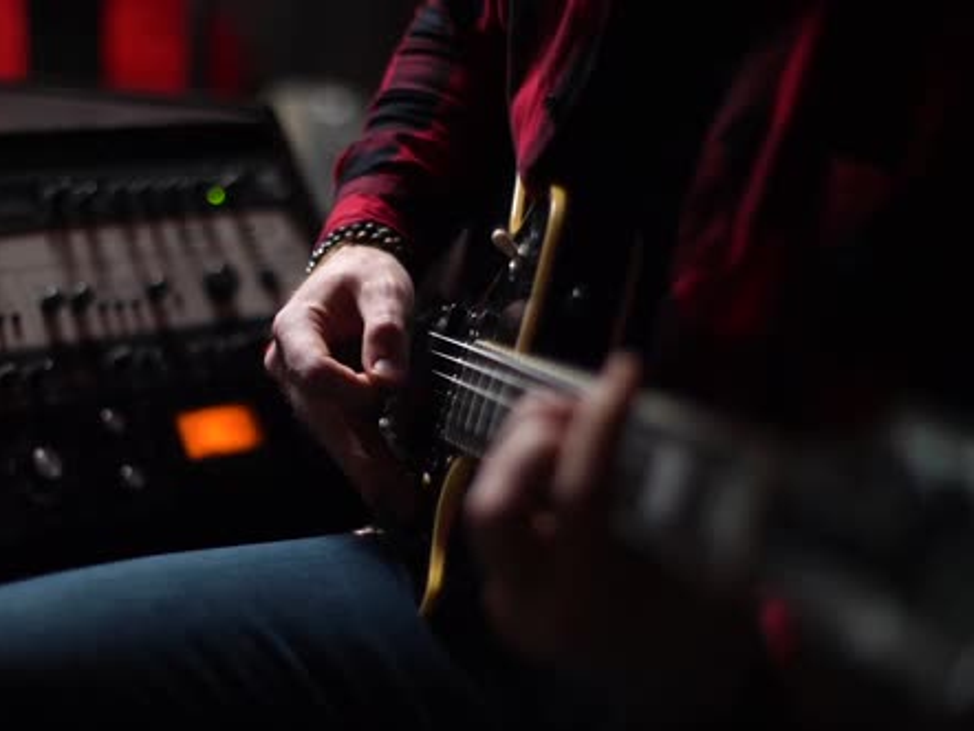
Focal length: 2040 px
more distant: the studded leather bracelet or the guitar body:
The studded leather bracelet.
